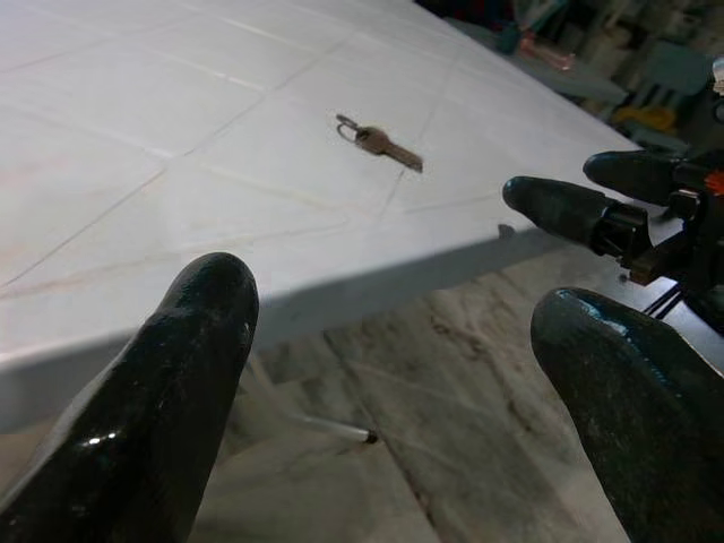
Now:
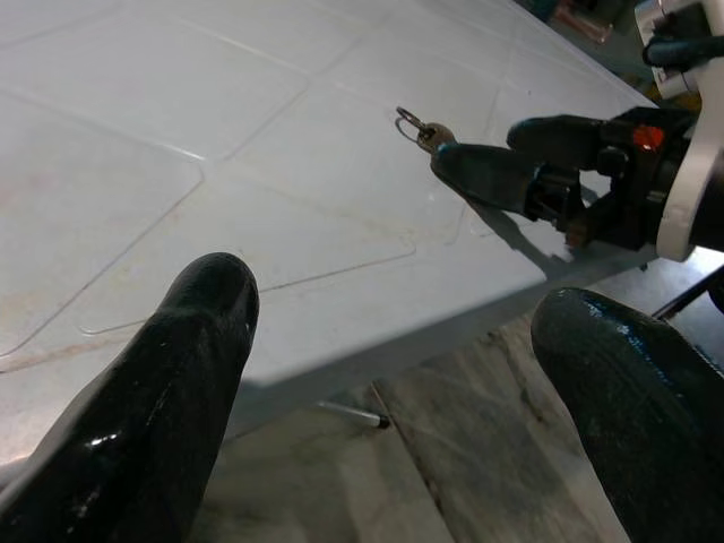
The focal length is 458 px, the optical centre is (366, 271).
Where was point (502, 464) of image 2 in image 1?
[492, 474]
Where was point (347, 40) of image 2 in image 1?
[301, 63]
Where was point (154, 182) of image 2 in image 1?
[124, 170]
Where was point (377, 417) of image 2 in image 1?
[365, 432]
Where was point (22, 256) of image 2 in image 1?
[13, 221]
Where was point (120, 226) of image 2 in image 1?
[94, 201]
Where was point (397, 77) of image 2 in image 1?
[343, 92]
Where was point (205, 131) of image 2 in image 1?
[169, 133]
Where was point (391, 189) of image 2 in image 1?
[329, 176]
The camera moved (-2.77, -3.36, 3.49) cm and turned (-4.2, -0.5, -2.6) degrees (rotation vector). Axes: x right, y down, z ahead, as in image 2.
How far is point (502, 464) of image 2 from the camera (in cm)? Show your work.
In image 1: (492, 474)
Lens distortion: small
Without the rotation = (492, 474) rotated by (4.2, 0.5, 2.6) degrees = (484, 441)
Parallax in y = 441 − 464 = -23 px
Pixels from centre = 441 − 271 = 170 px
Depth = (focal length × move down − pixels from centre × move ahead) / parallax = (458 × (-3.36) − 170 × 3.49) / (-23) = (-1538.88 − 593.3) / (-23) = -2132.18 / (-23) = 92.7 cm
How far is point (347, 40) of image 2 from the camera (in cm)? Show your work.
In image 1: (301, 63)
Lens distortion: small
Without the rotation = (301, 63) rotated by (4.2, 0.5, 2.6) degrees = (313, 19)
Parallax in x = 313 − 347 = -34 px
Pixels from centre = 313 − 366 = -53 px
Depth = (focal length × move right − pixels from centre × move ahead) / parallax = (458 × (-2.77) − (-53) × 3.49) / (-34) = (-1268.66 − (-184.97)) / (-34) = -1083.69 / (-34) = 31.9 cm
